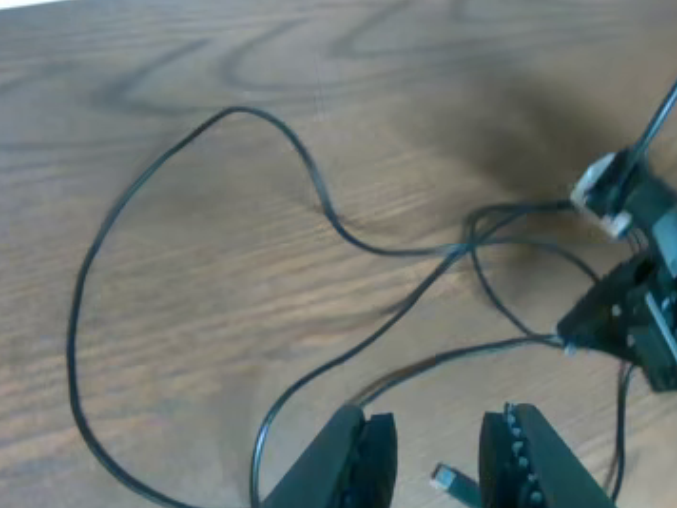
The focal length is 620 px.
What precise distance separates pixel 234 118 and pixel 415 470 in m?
0.313

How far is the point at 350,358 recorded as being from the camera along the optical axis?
471mm

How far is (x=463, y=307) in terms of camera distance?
0.498m

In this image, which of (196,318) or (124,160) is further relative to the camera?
(124,160)

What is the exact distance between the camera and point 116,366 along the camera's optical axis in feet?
1.473

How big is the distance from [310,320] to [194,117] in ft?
0.635

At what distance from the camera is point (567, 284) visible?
0.518 metres

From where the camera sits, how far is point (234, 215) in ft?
1.634

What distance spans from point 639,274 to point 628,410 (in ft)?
0.658

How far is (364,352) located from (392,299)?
0.048m

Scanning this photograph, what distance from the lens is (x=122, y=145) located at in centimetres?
50.6

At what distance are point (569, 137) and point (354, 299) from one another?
0.271m

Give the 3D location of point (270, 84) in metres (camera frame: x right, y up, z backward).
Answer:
(-0.057, 0.147, -0.545)

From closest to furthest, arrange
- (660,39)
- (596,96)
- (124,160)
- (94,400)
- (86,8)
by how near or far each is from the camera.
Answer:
(94,400) < (124,160) < (86,8) < (596,96) < (660,39)

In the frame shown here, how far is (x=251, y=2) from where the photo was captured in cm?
57.3

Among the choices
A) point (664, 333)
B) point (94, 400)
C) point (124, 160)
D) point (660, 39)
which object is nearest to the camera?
point (664, 333)

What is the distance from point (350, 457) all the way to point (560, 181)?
1.720ft

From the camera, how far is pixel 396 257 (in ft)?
1.655

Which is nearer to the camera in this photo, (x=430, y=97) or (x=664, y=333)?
(x=664, y=333)

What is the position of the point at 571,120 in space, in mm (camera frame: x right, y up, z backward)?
(230, 132, -581)

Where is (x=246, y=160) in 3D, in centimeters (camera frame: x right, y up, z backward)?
(-7.3, 7.6, -51.6)

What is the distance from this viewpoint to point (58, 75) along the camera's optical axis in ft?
1.703

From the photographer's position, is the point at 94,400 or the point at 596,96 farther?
the point at 596,96
